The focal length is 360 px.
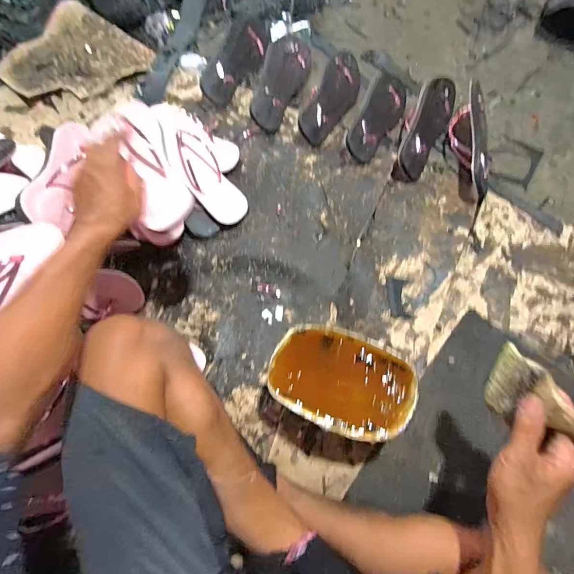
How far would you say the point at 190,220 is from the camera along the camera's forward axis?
65.5cm

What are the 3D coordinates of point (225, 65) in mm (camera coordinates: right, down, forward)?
(-132, -475, 782)

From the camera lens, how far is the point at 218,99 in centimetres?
75.7

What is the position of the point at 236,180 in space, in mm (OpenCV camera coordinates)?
(-99, -208, 712)

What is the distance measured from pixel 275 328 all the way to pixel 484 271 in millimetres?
380

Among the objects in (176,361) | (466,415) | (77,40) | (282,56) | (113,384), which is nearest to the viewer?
(113,384)

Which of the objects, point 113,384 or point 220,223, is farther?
point 220,223

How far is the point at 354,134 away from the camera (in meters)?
0.68

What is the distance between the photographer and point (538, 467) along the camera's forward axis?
1.094 ft

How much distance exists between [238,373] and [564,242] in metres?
0.62

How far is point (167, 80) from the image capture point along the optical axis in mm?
808

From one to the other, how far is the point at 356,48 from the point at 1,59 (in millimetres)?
818

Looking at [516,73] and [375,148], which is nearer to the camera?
[375,148]

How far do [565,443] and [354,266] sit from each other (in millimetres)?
381

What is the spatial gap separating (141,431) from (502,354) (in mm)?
409

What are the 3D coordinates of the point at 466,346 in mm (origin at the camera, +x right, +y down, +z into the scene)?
(287, 96, 564)

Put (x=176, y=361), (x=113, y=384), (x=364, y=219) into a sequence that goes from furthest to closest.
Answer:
(x=364, y=219)
(x=176, y=361)
(x=113, y=384)

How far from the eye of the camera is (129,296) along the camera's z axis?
61.8 cm

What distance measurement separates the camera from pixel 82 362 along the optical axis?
16.02 inches

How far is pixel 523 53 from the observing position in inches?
31.21

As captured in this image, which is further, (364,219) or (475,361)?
(364,219)

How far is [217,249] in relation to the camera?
0.66 metres

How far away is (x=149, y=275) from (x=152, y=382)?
282 millimetres
